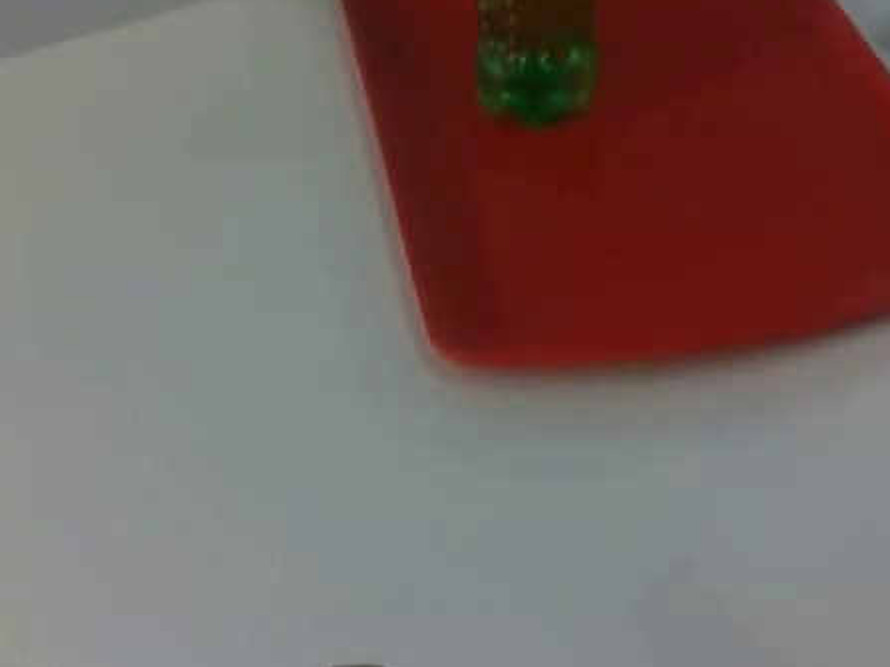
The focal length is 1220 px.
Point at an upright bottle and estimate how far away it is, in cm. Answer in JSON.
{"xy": [532, 14], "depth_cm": 58.4}
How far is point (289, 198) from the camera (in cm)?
61.6
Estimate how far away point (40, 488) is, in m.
0.511
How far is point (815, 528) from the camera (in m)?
0.463
